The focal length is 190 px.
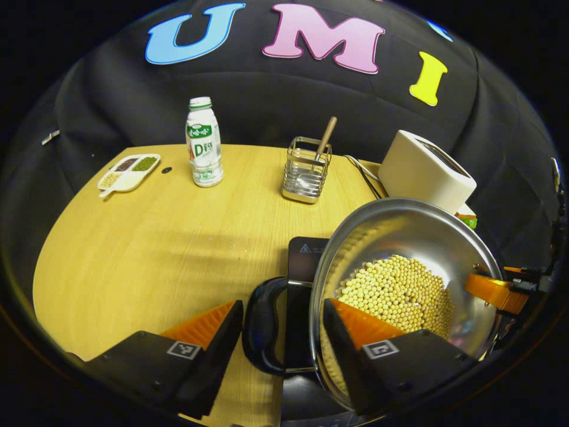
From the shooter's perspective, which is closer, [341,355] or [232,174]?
[341,355]

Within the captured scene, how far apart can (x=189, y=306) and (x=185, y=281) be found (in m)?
0.04

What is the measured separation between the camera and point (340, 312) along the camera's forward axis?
4.38 inches

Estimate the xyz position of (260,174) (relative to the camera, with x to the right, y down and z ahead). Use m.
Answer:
(-0.056, -0.103, 0.431)

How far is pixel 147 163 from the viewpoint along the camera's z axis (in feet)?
1.30

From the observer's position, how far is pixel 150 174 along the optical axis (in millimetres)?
394

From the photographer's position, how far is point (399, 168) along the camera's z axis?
0.36 meters

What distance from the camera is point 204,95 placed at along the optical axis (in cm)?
44.8

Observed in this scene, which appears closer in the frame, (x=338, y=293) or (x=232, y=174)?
(x=338, y=293)

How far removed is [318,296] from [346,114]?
60.2 centimetres

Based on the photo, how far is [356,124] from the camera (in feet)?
1.72

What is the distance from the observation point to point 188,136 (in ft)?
0.94

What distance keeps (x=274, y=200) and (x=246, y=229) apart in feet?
0.32

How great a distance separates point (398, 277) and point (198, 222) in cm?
32.4

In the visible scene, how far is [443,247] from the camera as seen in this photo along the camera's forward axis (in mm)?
211

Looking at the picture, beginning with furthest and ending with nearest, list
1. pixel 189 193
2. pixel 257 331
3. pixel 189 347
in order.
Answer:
pixel 189 193
pixel 257 331
pixel 189 347

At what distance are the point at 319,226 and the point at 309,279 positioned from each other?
0.15m

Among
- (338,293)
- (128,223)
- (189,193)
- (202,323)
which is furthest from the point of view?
(189,193)

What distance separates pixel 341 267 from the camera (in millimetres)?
189

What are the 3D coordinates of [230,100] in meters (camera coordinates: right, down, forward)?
(-0.166, -0.403, 0.480)

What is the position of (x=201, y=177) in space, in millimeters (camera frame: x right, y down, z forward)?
(-171, -84, 357)

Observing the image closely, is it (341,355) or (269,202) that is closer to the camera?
(341,355)

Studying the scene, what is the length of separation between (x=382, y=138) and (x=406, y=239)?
1.588ft
